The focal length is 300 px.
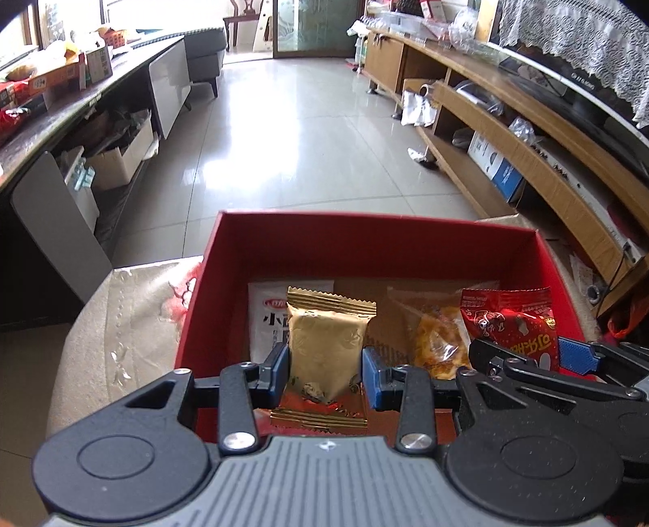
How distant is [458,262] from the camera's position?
251 mm

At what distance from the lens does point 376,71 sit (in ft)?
3.782

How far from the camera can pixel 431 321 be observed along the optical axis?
21.2 cm

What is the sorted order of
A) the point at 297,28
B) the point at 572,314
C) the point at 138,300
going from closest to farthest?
the point at 572,314
the point at 138,300
the point at 297,28

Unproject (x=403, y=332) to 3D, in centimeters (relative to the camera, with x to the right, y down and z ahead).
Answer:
(6.1, 4.1, 23.7)

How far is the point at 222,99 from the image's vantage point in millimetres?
1254

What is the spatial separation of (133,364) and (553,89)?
111.6 centimetres

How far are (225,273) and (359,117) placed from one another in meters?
1.156

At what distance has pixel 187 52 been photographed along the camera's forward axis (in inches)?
38.40

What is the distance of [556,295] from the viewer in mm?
197

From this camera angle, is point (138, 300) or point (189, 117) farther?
point (189, 117)

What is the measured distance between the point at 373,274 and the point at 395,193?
0.614 meters

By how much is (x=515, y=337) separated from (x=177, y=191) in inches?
34.43

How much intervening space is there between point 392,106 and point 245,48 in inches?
80.36

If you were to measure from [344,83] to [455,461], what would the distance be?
72.21 inches

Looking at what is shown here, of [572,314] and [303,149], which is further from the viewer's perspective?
[303,149]

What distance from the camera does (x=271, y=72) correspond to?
157.9 cm

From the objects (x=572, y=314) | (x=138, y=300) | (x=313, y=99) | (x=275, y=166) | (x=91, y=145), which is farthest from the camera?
(x=313, y=99)

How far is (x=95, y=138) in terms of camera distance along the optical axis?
1.732ft

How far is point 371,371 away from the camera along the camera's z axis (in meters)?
0.114

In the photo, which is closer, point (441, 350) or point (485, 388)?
point (485, 388)

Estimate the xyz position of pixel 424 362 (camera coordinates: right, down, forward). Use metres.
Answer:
(0.070, 0.058, 0.204)

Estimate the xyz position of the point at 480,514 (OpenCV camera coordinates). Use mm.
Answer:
(27, 41, 36)
